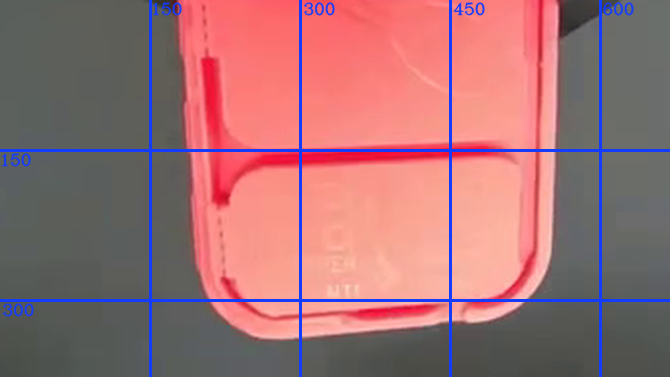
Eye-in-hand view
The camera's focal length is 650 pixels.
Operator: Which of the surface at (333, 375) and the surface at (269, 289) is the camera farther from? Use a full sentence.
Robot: Between the surface at (333, 375) and the surface at (269, 289), the more distant from the lens is the surface at (333, 375).
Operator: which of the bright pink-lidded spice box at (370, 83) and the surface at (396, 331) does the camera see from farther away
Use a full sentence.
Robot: Out of the bright pink-lidded spice box at (370, 83) and the surface at (396, 331), the one further from the camera is the surface at (396, 331).
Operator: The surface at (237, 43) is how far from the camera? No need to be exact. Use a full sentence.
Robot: The image puts the surface at (237, 43) at a depth of 8 centimeters.
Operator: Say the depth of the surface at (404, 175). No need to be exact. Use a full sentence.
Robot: The surface at (404, 175) sits 8 centimeters from the camera.
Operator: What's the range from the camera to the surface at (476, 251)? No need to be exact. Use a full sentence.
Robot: The depth of the surface at (476, 251) is 9 centimeters.
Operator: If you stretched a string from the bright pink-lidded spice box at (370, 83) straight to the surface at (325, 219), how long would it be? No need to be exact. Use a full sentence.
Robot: The segment joining the bright pink-lidded spice box at (370, 83) and the surface at (325, 219) has a length of 2 centimeters.
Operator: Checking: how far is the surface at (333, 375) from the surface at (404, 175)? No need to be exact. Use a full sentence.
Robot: As the crow flies, the surface at (333, 375) to the surface at (404, 175) is 16 centimeters.
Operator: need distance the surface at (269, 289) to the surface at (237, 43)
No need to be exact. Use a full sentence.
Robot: The surface at (237, 43) lies at a distance from the surface at (269, 289) of about 3 centimeters.
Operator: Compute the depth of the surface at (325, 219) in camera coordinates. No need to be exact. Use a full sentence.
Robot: The z-distance from the camera to the surface at (325, 219) is 9 centimeters.
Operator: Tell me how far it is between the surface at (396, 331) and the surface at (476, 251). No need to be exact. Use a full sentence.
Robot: The surface at (476, 251) lies at a distance from the surface at (396, 331) of about 14 centimeters.
